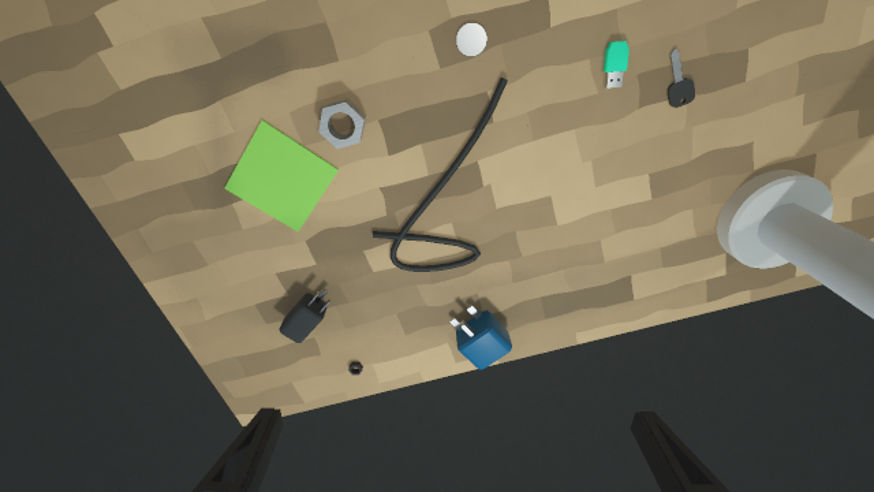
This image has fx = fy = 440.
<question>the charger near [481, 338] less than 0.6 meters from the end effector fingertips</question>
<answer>Yes.</answer>
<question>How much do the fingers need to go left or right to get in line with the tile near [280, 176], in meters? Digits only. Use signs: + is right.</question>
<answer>-0.136</answer>
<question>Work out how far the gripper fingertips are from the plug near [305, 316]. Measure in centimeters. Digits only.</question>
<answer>30.1</answer>
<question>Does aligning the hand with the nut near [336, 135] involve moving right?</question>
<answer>No.</answer>
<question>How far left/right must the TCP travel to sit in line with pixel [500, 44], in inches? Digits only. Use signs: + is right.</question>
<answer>1.7</answer>
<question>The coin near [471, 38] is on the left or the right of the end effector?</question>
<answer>right</answer>
